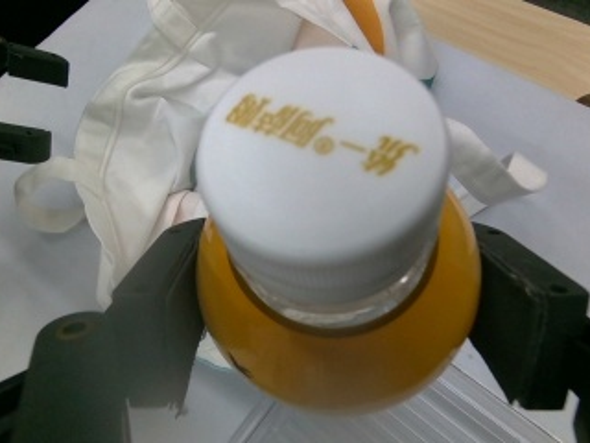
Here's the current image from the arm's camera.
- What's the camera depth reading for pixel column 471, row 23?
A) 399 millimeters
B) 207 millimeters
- A) 399 millimeters
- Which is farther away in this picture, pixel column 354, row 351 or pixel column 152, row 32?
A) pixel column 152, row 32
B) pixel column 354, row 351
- A) pixel column 152, row 32
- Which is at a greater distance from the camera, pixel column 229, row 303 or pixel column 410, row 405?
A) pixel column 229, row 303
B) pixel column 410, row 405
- B) pixel column 410, row 405
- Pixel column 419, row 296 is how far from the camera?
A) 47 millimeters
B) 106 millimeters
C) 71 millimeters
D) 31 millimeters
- C) 71 millimeters
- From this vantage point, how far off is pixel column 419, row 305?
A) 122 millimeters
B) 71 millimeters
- B) 71 millimeters
